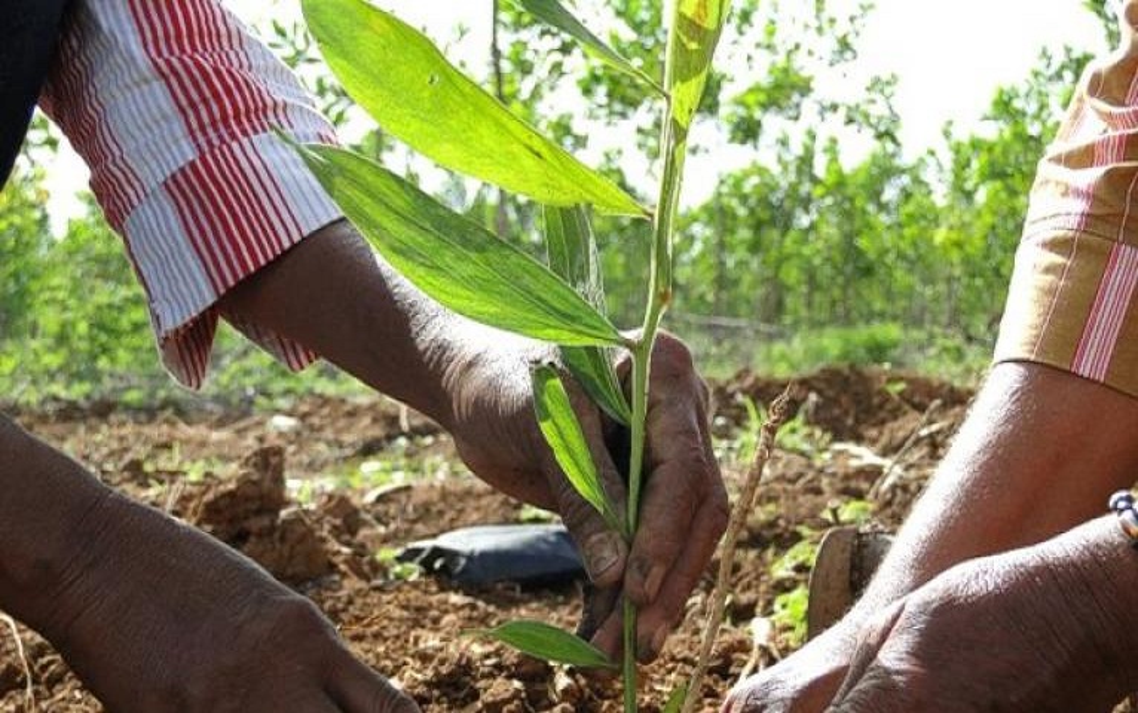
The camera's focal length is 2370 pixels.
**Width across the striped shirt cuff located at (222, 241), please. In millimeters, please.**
103 mm

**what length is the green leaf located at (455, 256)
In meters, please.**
It's about 0.119 m long.

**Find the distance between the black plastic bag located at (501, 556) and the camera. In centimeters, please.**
About 134.2 cm.

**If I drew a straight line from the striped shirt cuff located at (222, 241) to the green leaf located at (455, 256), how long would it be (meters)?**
approx 0.240 m

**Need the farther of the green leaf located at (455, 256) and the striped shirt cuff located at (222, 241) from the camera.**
The striped shirt cuff is the more distant one.

